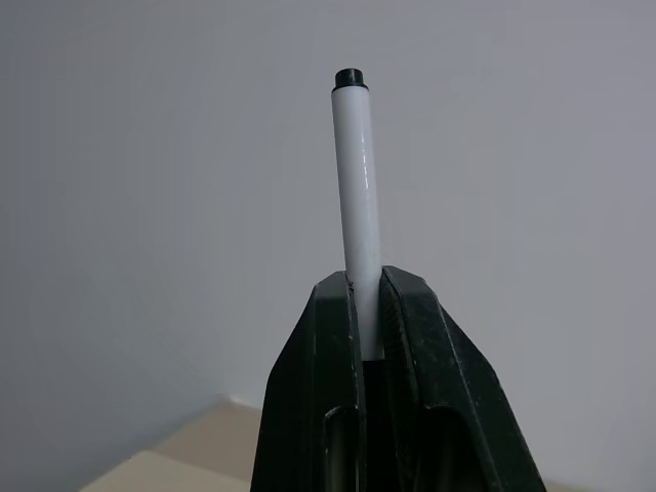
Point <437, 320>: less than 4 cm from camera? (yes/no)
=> no
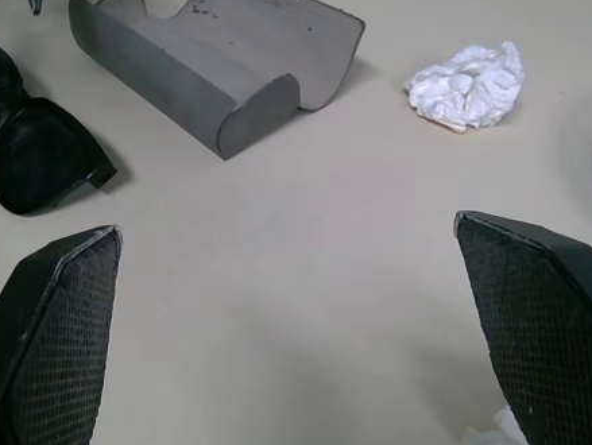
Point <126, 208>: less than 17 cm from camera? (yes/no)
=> no
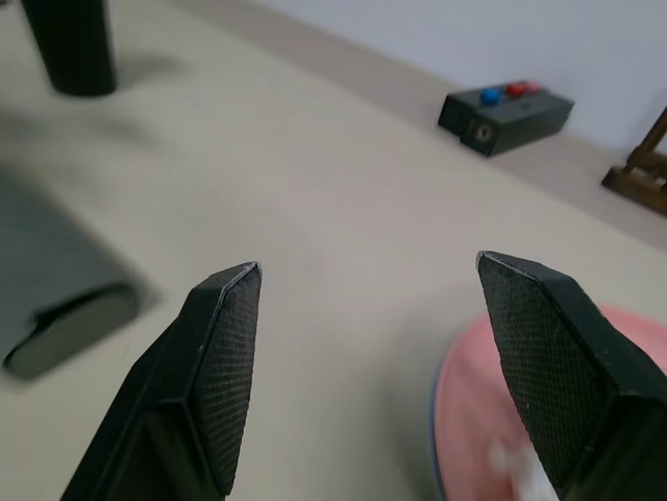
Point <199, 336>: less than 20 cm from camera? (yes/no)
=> yes
